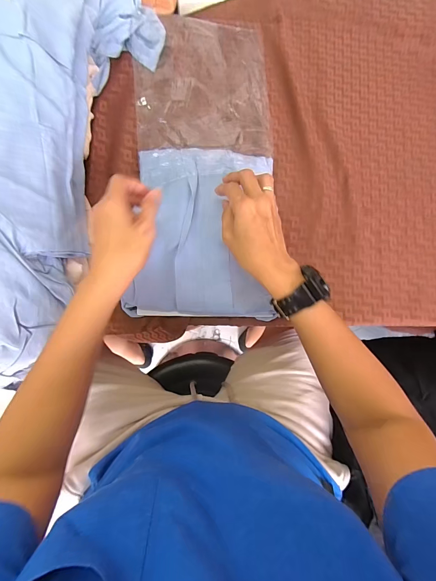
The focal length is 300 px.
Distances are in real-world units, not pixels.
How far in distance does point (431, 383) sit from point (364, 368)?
9.58 inches

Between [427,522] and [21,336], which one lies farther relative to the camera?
[21,336]

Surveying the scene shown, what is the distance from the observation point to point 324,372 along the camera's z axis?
0.345 m

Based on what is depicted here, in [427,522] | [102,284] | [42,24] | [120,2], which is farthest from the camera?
[120,2]

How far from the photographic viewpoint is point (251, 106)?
513mm

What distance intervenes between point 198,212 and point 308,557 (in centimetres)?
39.0

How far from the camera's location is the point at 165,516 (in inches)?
9.84

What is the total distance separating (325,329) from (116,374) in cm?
37.0

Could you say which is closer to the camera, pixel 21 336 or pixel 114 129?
pixel 21 336

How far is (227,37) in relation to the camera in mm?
525

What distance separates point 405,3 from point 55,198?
0.689 m

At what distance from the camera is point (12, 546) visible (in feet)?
0.723

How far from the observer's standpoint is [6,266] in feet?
1.102

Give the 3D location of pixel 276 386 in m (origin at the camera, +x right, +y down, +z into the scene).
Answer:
(0.101, 0.166, 0.514)

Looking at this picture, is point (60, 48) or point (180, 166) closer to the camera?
point (60, 48)

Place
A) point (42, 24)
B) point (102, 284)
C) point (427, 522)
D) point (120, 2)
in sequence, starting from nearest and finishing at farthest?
point (427, 522) < point (102, 284) < point (42, 24) < point (120, 2)

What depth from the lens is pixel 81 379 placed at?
0.317 metres

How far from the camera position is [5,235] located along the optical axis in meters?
0.331

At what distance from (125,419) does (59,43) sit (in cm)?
52.4

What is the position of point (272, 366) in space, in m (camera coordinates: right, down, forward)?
(0.099, 0.136, 0.538)

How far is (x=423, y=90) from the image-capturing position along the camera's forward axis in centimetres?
54.5

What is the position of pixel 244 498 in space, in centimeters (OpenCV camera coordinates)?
(2.3, 18.0, 25.8)

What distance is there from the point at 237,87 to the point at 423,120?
0.336m
